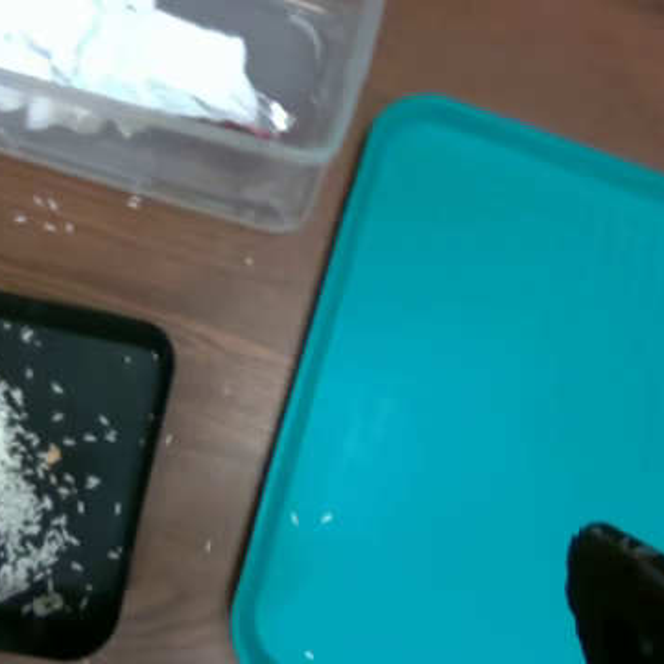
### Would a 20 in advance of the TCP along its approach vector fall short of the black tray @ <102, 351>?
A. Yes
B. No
B

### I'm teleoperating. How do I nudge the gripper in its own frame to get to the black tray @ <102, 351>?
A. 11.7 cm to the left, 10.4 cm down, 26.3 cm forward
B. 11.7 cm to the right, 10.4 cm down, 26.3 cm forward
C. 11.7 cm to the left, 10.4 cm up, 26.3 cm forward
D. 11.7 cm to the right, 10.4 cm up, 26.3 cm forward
A

